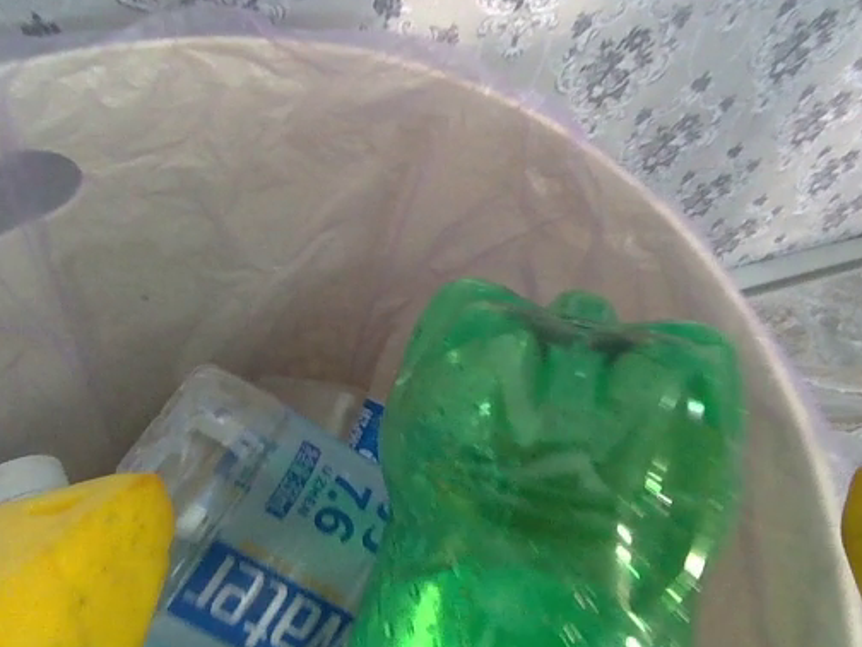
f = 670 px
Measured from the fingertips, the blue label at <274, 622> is 81 mm away.
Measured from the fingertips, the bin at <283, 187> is 175 mm away.
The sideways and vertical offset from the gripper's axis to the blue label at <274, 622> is 48 mm to the left and 60 mm down.
